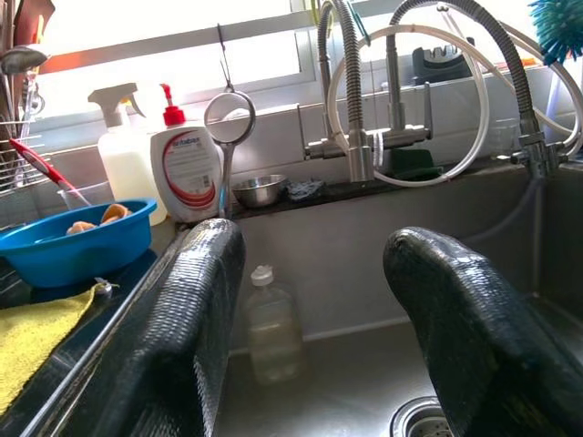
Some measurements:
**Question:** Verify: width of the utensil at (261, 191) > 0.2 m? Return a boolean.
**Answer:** False

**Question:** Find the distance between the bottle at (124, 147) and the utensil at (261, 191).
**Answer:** 0.206 m

